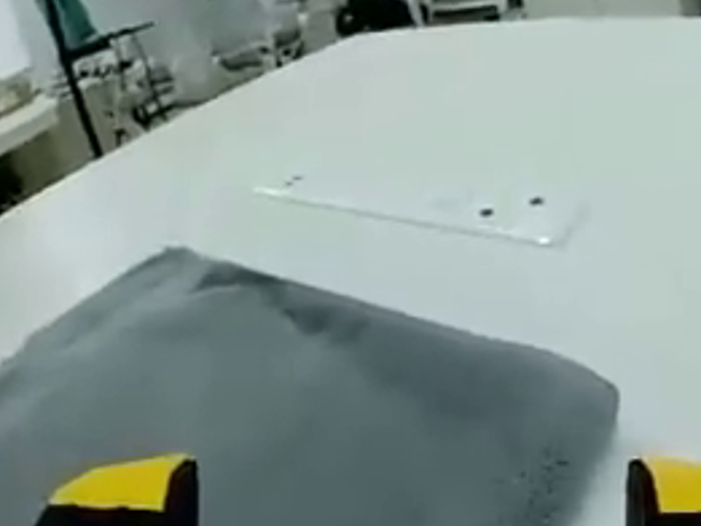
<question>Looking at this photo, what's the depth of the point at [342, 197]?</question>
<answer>17.3 in</answer>
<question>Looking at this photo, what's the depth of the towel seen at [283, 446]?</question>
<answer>9.4 in</answer>
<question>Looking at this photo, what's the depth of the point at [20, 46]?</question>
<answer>149.1 in</answer>
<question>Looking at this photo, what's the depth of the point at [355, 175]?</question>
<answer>18.5 in</answer>
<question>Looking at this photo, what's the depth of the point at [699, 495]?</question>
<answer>3.1 in</answer>
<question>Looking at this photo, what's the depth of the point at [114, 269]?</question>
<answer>17.6 in</answer>
